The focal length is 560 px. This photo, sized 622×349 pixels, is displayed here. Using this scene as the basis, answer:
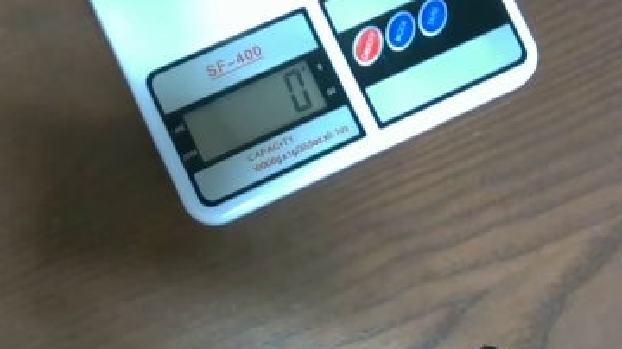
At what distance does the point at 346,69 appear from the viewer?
0.22 m

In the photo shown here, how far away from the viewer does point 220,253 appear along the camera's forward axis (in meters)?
0.21

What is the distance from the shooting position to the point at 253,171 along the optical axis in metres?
0.21

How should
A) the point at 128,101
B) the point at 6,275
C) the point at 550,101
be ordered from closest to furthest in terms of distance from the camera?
the point at 6,275, the point at 128,101, the point at 550,101

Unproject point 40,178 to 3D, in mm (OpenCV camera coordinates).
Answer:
(-107, 1, 210)

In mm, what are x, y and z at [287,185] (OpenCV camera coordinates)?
(-9, 4, 211)

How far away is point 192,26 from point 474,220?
0.437 ft

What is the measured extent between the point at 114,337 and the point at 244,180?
77mm

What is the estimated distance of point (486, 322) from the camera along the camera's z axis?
0.735 ft

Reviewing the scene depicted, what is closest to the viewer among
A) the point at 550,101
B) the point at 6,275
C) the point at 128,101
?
the point at 6,275

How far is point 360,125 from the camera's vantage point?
220mm

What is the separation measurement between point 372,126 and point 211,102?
62 millimetres

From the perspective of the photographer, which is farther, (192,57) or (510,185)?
(510,185)

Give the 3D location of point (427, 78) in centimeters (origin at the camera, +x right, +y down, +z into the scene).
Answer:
(4.4, -3.7, 22.7)

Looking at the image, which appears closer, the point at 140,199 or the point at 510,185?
the point at 140,199

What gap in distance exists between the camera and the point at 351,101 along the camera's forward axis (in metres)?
0.22

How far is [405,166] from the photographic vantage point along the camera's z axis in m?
0.23

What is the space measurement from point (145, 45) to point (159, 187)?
0.06 metres

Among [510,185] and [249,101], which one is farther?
[510,185]

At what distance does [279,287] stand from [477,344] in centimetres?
7.8

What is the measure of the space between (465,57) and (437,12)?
21 millimetres

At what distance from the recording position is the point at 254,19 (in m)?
0.22

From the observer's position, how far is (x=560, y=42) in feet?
0.84
